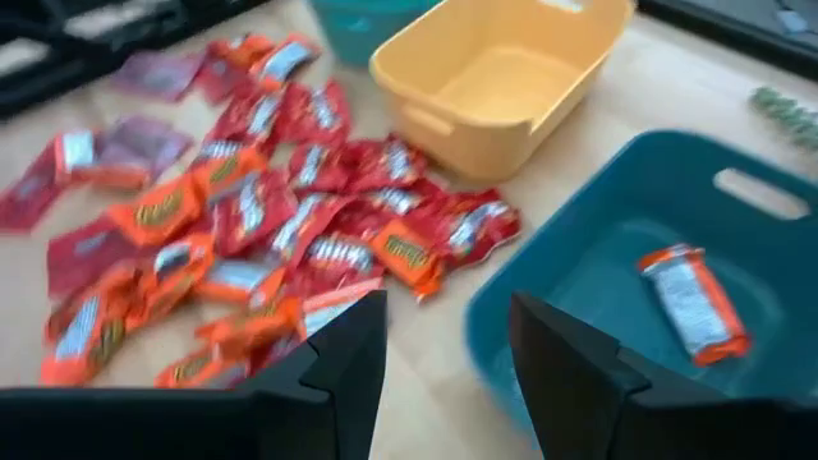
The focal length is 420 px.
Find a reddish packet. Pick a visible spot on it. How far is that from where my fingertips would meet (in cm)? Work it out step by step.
Where the fingertips would meet: pixel (451, 303), depth ≈ 10.9 cm
Reddish packet: pixel (316, 119), depth ≈ 40.7 cm
Ahead = object depth - fingertip depth = 40.7 - 10.9 = 29.8 cm
Right of the fingertips ≈ -10.3 cm
Down from the fingertips ≈ -12.9 cm
Distance = √(ahead² + right² + down²) = √(29.8² + (-10.3)² + (-12.9)²) = 34.1 cm
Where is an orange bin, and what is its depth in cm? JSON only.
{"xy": [487, 69], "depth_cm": 42.9}
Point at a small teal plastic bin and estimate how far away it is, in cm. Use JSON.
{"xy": [652, 205], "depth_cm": 29.2}
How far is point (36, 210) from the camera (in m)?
0.386
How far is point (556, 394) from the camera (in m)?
0.079
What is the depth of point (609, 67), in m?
0.419
